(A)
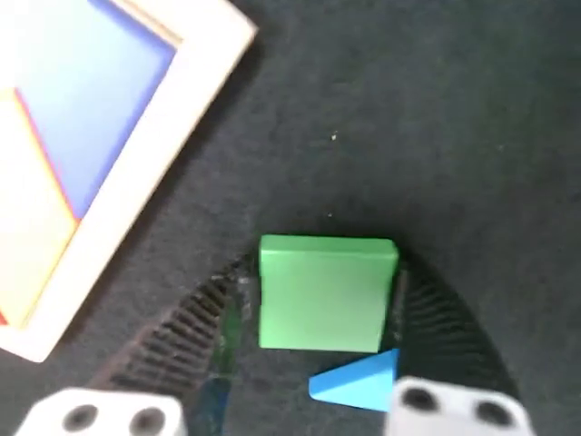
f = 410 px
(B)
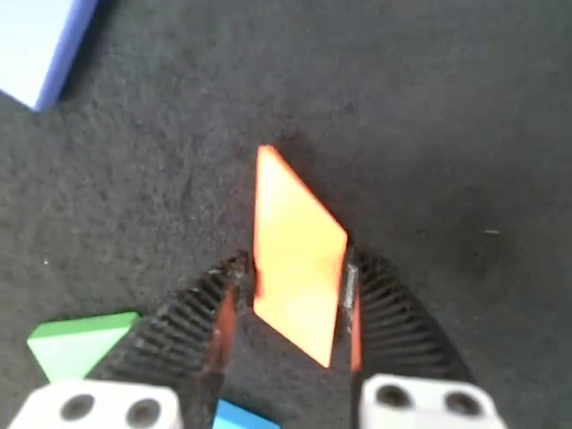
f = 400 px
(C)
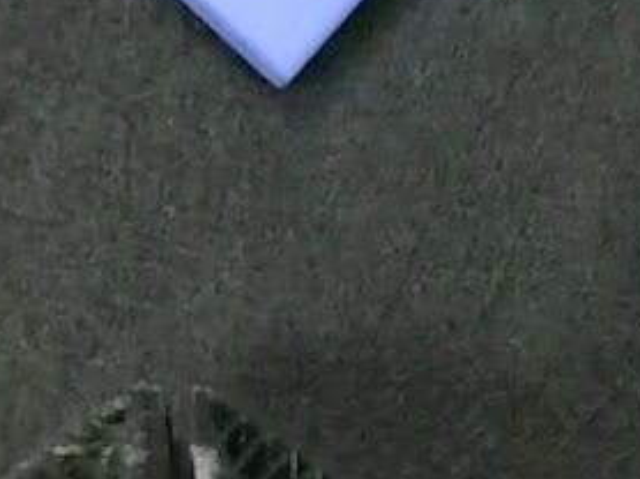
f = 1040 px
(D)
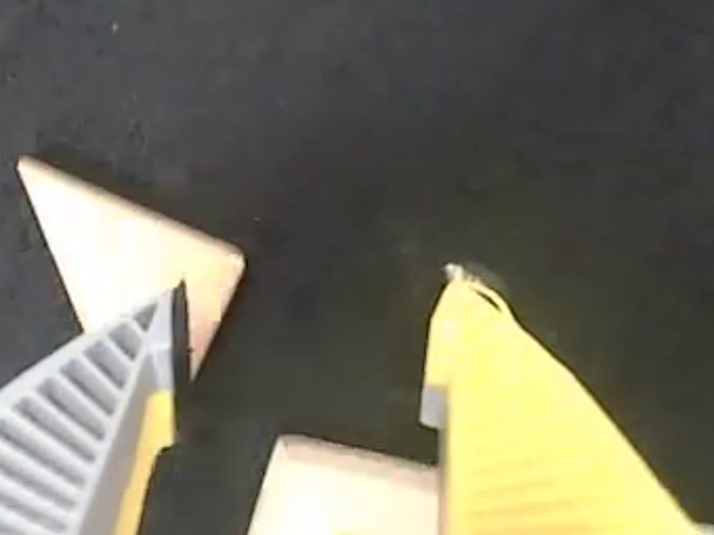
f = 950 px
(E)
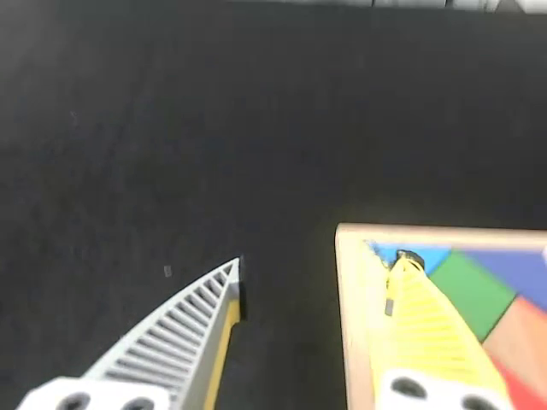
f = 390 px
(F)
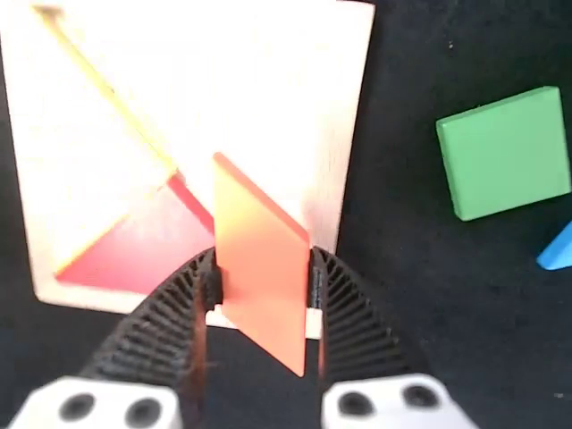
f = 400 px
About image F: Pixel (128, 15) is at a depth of 13.7 cm.
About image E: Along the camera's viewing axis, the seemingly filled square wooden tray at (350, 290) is 19.1 cm out.
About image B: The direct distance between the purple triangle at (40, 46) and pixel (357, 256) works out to 9.5 cm.
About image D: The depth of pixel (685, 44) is 14.2 cm.
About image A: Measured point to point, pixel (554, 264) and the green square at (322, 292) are 6.5 cm apart.
